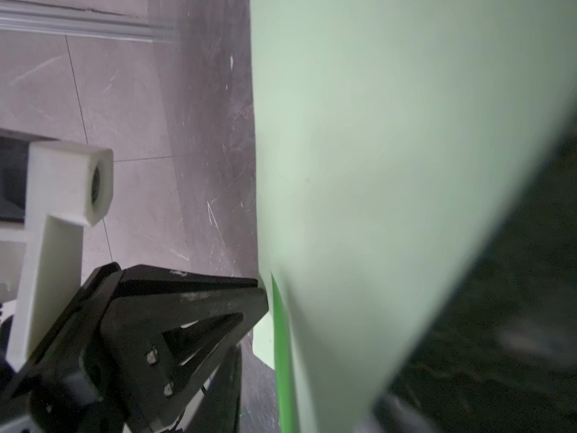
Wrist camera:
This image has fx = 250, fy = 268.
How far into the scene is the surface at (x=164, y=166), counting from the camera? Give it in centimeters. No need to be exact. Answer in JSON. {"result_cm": 62}
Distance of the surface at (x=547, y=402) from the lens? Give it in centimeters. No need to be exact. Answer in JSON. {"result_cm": 4}
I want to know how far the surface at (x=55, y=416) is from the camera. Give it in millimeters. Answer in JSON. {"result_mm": 83}
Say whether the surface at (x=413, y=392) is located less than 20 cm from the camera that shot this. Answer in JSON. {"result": true}
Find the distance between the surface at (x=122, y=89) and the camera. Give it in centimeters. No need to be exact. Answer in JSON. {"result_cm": 56}
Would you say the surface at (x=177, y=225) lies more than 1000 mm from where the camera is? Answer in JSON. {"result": false}
